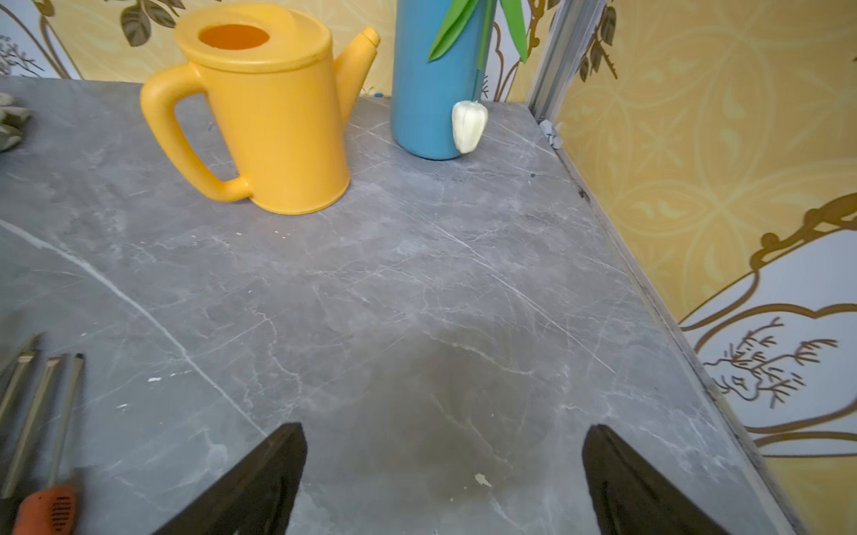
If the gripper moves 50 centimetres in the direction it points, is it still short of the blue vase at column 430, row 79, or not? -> No
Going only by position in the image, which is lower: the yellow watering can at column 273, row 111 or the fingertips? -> The fingertips are lower in the image.
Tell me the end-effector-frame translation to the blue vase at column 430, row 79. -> Measured from the fingertips in the gripper's frame, the blue vase at column 430, row 79 lies 0.005 metres left, 0.110 metres up and 0.258 metres forward.
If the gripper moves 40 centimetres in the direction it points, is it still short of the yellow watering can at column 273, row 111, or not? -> No
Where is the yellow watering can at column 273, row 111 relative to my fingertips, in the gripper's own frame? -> Shift 0.111 metres left, 0.086 metres up and 0.165 metres forward.
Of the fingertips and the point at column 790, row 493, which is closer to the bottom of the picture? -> The point at column 790, row 493 is nearer the bottom of the picture than the fingertips.
